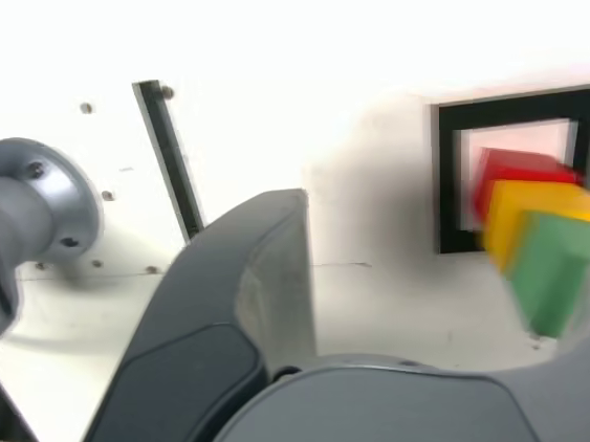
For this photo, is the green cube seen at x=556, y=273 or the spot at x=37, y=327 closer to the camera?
The green cube seen at x=556, y=273 is in front.
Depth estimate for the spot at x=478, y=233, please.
About 28.1 cm from the camera.
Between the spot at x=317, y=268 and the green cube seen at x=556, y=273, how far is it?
About 18.3 cm.
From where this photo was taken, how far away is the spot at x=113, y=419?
Roughly 6.2 cm.
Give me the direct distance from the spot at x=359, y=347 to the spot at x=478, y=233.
Best guess: 13.7 cm.
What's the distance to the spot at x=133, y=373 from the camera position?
6.9 cm.
